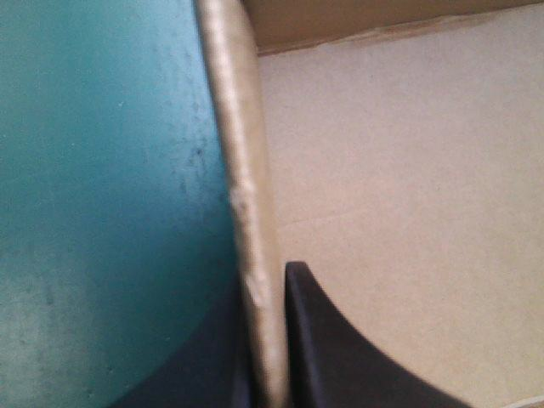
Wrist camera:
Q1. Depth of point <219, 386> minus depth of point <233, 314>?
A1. -25 millimeters

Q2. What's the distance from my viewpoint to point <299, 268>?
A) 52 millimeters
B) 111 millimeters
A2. B

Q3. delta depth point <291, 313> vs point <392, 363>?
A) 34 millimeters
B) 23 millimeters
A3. B

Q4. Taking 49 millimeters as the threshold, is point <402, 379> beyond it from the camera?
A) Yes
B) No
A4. A

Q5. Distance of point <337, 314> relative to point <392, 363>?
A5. 19 millimeters

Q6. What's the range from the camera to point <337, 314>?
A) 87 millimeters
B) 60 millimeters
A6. A

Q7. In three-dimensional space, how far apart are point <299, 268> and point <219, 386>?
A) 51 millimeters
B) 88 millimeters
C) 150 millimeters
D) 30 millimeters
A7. A

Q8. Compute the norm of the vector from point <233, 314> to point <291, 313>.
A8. 13 millimeters

